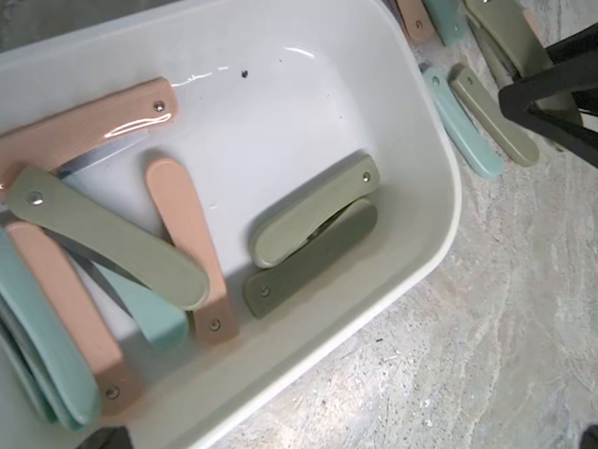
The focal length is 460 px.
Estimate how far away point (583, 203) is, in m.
0.414
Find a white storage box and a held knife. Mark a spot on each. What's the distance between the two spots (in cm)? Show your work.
White storage box: at (438, 170), depth ≈ 26.9 cm
Held knife: at (503, 15), depth ≈ 24.2 cm
Gap across the image ≈ 8.1 cm
Depth gap = 26.9 - 24.2 = 2.7 cm
Distance = sqrt(gap across the image^2 + depth gap^2) = sqrt(8.1^2 + 2.7^2) = 8.5 cm
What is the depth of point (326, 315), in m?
0.236
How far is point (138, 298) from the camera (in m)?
0.230
